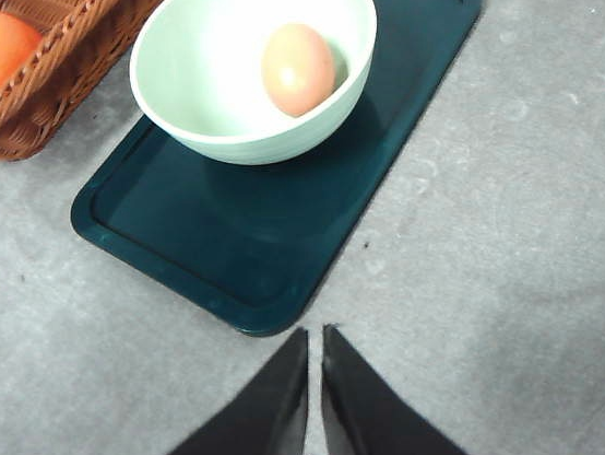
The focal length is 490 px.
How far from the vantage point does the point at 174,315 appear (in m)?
0.268

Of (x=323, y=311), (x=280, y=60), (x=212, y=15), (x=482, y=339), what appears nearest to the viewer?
(x=482, y=339)

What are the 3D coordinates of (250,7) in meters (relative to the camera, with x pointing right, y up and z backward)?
(-0.032, 0.135, -0.305)

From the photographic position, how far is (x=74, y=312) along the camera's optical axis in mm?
282

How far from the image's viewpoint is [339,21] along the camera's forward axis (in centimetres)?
28.4

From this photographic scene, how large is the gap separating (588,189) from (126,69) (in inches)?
12.17

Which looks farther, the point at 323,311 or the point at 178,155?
the point at 178,155

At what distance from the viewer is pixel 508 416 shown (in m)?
0.215

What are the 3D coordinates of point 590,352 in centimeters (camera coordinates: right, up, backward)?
(12.8, -5.6, -21.9)

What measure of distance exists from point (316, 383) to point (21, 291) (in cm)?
18.4

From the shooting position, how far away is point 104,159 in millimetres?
326

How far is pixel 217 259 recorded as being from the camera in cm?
27.4

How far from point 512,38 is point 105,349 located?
0.977 ft

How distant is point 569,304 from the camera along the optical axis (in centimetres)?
22.9

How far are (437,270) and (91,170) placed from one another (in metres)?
0.227

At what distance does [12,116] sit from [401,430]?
0.997ft

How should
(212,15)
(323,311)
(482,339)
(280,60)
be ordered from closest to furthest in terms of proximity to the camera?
(482,339)
(323,311)
(280,60)
(212,15)

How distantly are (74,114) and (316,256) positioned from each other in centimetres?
21.0

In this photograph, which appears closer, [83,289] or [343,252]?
[343,252]

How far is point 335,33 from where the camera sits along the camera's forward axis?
29.1cm

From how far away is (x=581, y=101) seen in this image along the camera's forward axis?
27.3 centimetres

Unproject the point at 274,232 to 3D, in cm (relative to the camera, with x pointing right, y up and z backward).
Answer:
(-1.5, -0.3, -27.4)

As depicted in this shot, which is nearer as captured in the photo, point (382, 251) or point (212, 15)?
point (382, 251)
